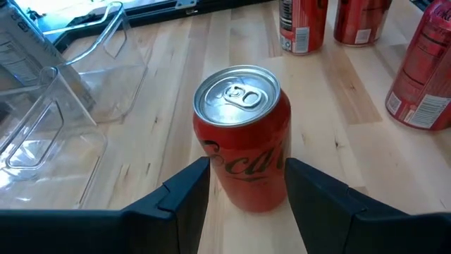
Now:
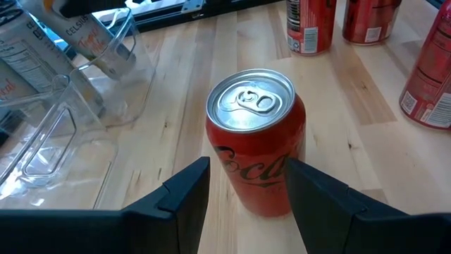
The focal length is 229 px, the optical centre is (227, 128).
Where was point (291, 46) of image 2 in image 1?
[283, 45]
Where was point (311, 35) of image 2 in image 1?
[302, 35]
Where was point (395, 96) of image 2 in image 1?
[382, 97]
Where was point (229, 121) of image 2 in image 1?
[215, 116]
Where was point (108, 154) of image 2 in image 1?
[97, 149]
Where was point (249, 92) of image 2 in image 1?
[235, 88]
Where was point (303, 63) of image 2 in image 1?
[294, 62]
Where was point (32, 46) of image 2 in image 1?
[16, 39]
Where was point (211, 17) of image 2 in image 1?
[206, 14]
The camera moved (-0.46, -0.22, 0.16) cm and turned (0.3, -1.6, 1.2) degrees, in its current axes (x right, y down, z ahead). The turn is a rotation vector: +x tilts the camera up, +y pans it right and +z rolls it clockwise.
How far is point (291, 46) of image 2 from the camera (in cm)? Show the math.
In image 1: (283, 45)
Lens distortion: small
Corrected for the turn = (283, 45) rotated by (-0.3, 1.6, -1.2) degrees = (288, 45)
Disparity in x = 288 − 291 = -3 px, too small to triangulate
Depth ≈ 35.1 cm
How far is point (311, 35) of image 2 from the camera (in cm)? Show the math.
In image 1: (302, 35)
Lens distortion: small
Corrected for the turn = (302, 35) rotated by (-0.3, 1.6, -1.2) degrees = (307, 34)
Disparity in x = 307 − 311 = -4 px, too small to triangulate
Depth ≈ 31.5 cm
